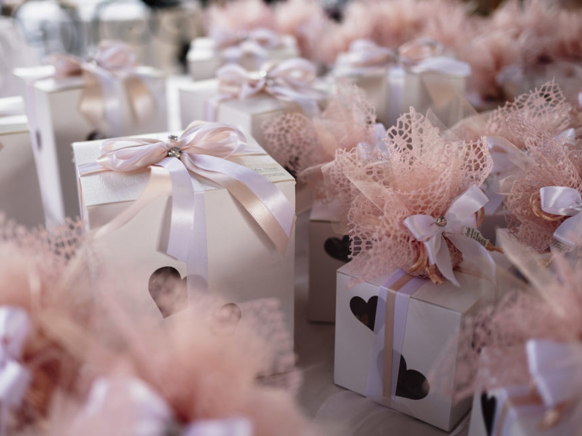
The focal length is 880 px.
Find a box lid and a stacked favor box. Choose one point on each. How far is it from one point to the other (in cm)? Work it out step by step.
Box lid: at (138, 179), depth ≈ 33.5 cm
Stacked favor box: at (222, 235), depth ≈ 33.4 cm
Offset in the image plane ≈ 3.8 cm
Depth offset = 33.5 - 33.4 = 0.1 cm
Total distance = √(offset in the image plane² + depth offset²) = √(3.8² + 0.1²) = 3.8 cm
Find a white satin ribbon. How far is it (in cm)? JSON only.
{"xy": [188, 193], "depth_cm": 32.3}
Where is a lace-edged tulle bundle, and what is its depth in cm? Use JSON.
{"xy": [402, 193], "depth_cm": 33.1}
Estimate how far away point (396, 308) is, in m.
0.328
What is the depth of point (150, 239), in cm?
32.6
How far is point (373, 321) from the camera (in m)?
0.336
